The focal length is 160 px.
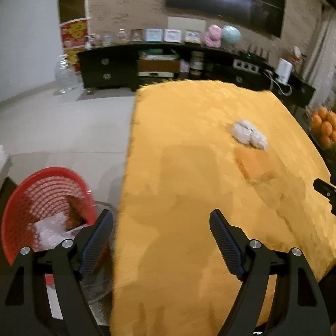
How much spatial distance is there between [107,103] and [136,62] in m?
0.42

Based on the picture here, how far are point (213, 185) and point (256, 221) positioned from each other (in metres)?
0.10

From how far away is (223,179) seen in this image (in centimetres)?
26.5

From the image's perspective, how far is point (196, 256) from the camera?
0.18 m

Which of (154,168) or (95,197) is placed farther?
(95,197)

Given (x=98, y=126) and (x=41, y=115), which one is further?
(x=41, y=115)

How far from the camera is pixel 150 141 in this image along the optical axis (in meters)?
0.31

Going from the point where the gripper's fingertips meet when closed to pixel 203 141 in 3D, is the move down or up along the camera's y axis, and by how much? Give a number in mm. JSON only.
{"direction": "up", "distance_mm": 92}

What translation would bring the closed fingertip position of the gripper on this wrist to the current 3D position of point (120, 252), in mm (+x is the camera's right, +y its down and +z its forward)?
(-54, 72, 51)

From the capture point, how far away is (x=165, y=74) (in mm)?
1202

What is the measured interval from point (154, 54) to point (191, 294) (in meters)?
1.45

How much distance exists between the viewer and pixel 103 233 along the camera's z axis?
0.304ft

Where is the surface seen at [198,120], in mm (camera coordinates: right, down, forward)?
(72, -111, 363)

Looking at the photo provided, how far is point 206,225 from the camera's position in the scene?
21.3 cm

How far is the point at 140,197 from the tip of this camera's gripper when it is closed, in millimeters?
110

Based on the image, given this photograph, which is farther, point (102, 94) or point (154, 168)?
point (102, 94)

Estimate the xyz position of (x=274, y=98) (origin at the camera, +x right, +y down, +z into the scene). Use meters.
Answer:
(0.476, -0.307, 0.544)

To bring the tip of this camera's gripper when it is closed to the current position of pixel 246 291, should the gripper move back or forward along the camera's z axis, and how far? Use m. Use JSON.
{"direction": "back", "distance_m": 0.086}

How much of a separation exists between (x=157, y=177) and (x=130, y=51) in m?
1.20

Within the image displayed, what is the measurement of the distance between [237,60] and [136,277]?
1449 millimetres

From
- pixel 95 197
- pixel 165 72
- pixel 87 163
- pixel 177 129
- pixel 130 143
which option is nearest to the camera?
pixel 130 143

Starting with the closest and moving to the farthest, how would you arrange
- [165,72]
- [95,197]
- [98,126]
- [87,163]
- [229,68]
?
1. [95,197]
2. [87,163]
3. [98,126]
4. [229,68]
5. [165,72]

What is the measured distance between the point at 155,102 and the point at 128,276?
0.40 m

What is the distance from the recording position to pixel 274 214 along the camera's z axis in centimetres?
22.6

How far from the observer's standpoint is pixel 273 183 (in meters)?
0.27

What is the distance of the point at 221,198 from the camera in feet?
0.79

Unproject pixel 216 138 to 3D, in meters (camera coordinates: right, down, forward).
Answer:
(0.104, -0.062, 0.328)
